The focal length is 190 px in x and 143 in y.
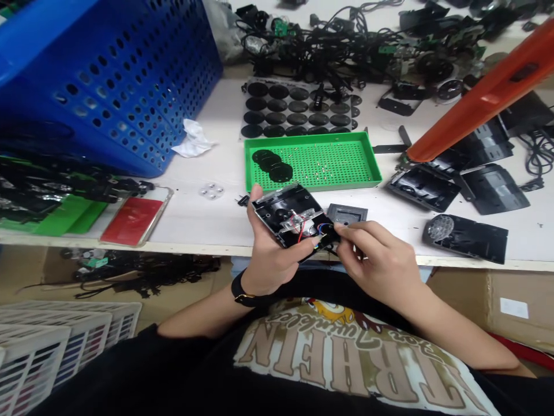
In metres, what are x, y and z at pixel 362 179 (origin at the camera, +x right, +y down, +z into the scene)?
(0.168, -0.073, 0.345)

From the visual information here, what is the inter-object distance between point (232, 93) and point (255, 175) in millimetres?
297

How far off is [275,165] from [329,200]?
0.14 m

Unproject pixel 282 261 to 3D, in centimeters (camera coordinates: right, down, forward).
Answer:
(0.6, 7.1, 18.7)

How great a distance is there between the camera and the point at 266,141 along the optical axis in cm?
37.4

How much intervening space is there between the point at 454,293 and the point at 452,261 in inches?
11.29

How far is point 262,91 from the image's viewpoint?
45.1 centimetres

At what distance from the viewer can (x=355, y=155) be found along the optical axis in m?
0.36

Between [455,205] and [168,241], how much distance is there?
541 mm

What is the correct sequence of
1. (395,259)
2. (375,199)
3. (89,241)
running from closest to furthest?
(395,259) → (375,199) → (89,241)

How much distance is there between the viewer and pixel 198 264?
0.82 m

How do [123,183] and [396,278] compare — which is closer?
[396,278]

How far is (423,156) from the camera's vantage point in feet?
0.65

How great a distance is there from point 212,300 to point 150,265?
1.834 feet

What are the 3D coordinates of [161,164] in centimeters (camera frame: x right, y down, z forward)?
(-21.7, -10.9, 39.5)

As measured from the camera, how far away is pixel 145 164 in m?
0.37

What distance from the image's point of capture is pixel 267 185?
0.37 metres

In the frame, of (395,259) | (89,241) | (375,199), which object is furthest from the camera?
(89,241)

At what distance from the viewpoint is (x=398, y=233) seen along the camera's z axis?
0.31m

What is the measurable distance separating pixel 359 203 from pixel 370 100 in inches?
13.62

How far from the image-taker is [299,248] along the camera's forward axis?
0.19m
